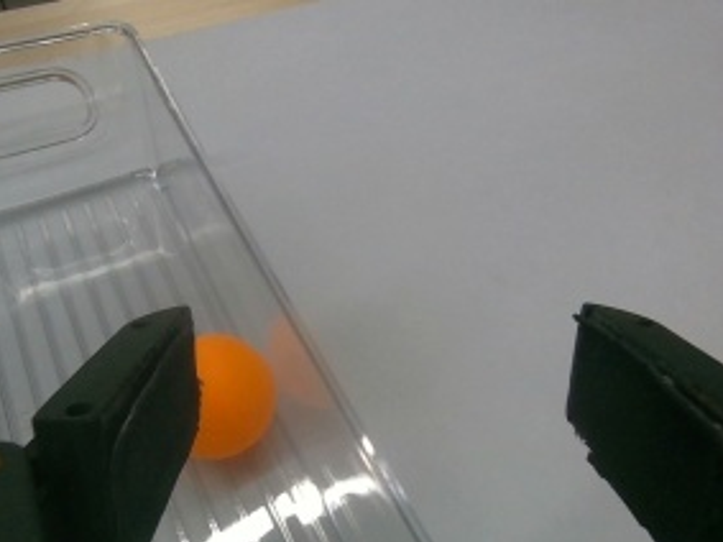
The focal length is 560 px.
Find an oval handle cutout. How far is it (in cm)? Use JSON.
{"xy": [11, 116], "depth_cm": 27.9}
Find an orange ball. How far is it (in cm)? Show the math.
Location: (233, 369)
Opposite edges: (233, 454), (235, 339)
Size in the image = sqrt((235 - 233)**2 + (454 - 339)**2) = 115 px
Real size ~ 3.7 cm
Depth = focal length * real size / size in the image = 560 * 3.7 / 115 = 18.0 cm
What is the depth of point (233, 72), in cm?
31.4
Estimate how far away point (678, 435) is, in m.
0.07
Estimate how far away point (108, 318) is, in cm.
22.3
